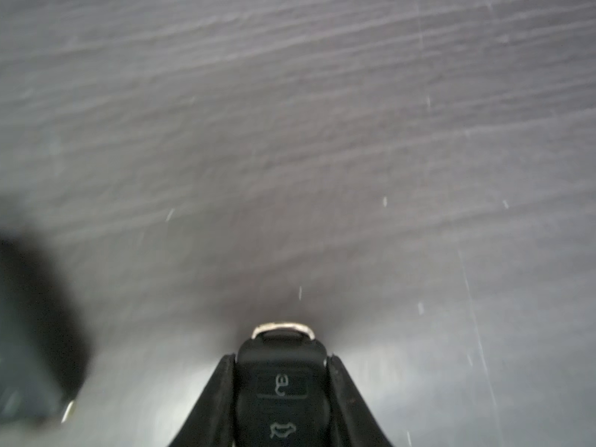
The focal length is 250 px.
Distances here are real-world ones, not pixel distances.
What is the Euclidean distance between the point at x=19, y=17 and the point at x=206, y=193? Roughly 9.0 centimeters
I'm trying to tell which is farther from the camera, the point at x=38, y=128 or the point at x=442, y=360. The point at x=442, y=360
Along the viewing direction, how far away is the point at x=206, y=193? Roughly 10.0 centimeters
Give me the direct distance from the point at x=411, y=306 to the point at x=202, y=95. Roughly 12.0 centimeters
Is the point at x=411, y=306 at less than 30 centimeters from the camera? Yes
Say which is more distant from the camera: the point at x=19, y=17 or the point at x=557, y=135. The point at x=557, y=135
